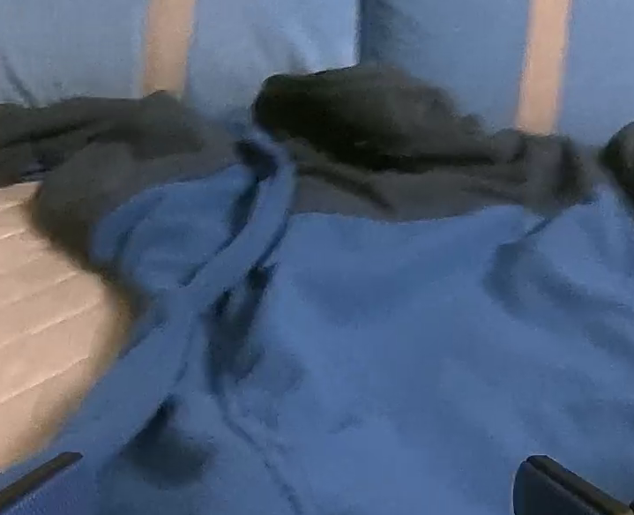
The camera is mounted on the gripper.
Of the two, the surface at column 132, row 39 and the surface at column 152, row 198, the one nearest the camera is the surface at column 152, row 198.
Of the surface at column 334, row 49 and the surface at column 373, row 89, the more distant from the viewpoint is the surface at column 334, row 49.
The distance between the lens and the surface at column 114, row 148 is 20.0 inches.
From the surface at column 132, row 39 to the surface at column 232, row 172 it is 7.8 inches.
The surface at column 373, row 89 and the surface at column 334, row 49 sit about 4.4 inches from each other.
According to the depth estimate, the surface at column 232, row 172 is 20.3 inches from the camera.
